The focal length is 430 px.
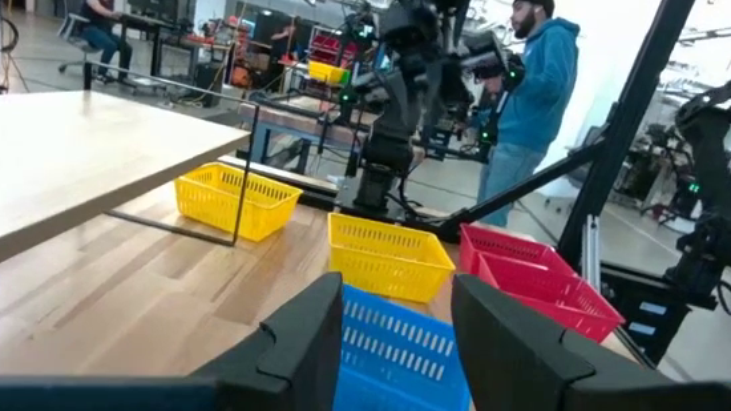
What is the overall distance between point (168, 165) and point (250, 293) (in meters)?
0.185

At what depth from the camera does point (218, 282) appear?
468 mm

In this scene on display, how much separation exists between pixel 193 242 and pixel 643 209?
13.376ft

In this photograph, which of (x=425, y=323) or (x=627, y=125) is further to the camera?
(x=627, y=125)

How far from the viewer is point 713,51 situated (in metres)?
3.346

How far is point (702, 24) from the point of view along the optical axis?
11.260ft

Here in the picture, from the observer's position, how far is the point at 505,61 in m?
0.521

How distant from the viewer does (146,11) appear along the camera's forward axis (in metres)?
3.466

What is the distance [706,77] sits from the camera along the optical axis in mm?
3394

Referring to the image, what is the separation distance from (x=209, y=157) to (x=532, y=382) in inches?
15.11

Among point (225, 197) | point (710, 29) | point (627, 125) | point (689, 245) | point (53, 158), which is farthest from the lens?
point (710, 29)

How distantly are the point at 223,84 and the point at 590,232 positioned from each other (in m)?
3.336

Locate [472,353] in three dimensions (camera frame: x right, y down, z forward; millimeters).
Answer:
(22, 31, 89)

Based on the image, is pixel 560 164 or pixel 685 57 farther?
pixel 685 57

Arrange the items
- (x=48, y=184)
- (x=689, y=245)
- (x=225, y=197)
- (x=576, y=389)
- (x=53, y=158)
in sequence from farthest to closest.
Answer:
1. (x=689, y=245)
2. (x=225, y=197)
3. (x=53, y=158)
4. (x=48, y=184)
5. (x=576, y=389)

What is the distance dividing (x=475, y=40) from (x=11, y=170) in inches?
17.90

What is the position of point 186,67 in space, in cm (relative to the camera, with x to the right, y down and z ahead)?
(-146.7, -113.2, 355.0)

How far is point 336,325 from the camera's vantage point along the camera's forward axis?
9.1 cm

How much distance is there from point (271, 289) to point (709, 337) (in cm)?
274.7

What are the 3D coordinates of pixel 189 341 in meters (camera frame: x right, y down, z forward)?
(-0.152, 0.117, 0.367)

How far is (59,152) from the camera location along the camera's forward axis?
29.9 centimetres

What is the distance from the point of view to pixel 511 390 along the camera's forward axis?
73mm
